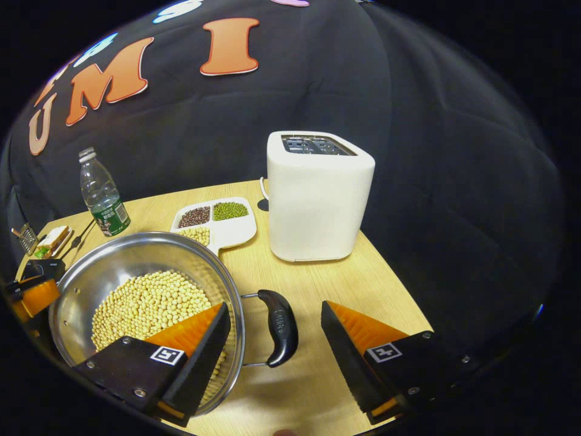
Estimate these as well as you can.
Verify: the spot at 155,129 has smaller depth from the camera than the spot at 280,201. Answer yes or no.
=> no
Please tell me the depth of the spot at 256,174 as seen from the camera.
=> roughly 57.8 cm
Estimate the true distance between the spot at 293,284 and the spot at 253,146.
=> roughly 46.1 cm
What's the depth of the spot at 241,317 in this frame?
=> roughly 12.2 cm
